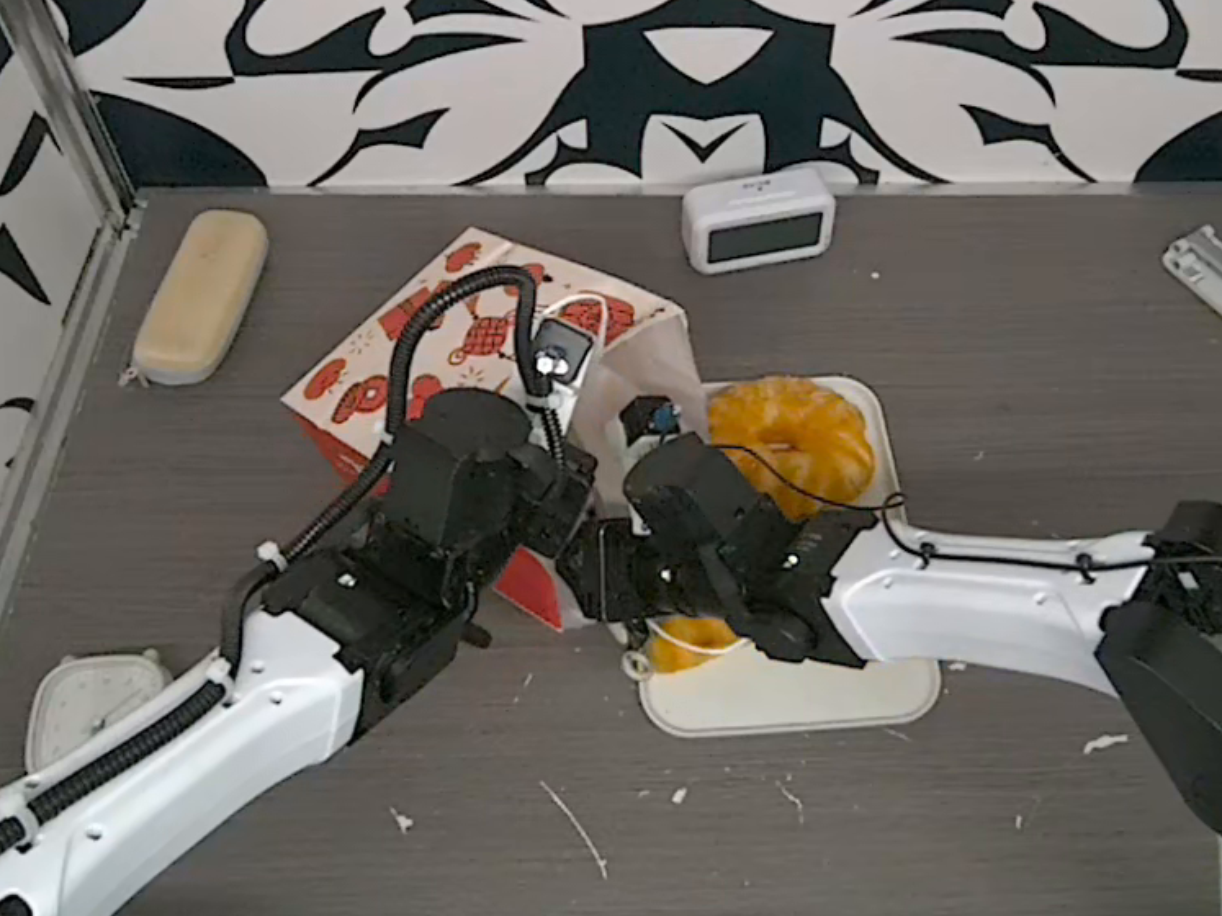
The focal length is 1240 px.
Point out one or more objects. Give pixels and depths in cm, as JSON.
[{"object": "white digital alarm clock", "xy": [789, 220], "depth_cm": 111.4}, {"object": "beige glasses case", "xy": [206, 290], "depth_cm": 110.8}]
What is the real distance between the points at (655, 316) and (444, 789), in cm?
36.2
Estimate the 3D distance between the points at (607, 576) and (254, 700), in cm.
30.8
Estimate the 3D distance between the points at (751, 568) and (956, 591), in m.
0.152
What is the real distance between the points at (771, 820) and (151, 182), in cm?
87.0
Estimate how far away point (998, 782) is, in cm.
87.3
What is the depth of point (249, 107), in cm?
119.8
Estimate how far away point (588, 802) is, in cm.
86.1
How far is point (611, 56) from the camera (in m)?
1.157
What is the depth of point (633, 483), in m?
0.727
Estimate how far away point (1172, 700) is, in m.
0.493
